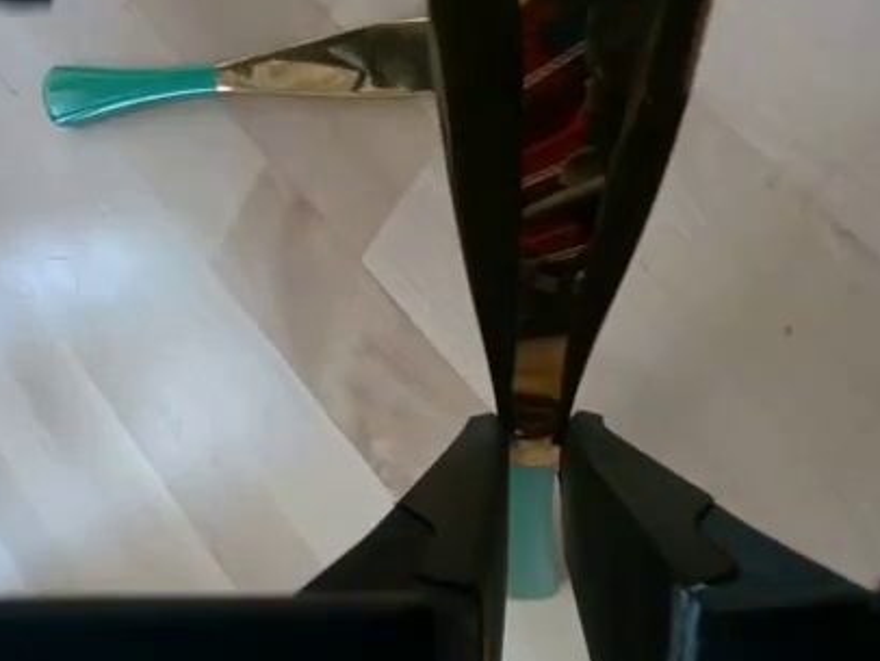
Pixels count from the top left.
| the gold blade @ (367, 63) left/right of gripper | Left. |
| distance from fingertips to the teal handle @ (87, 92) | 23.8 centimeters. |
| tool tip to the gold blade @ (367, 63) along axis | 11.4 centimeters. |
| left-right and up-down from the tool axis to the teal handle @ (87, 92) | Left 15.0 centimeters / up 5.0 centimeters. |
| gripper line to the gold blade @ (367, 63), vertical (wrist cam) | Up 5.8 centimeters. |
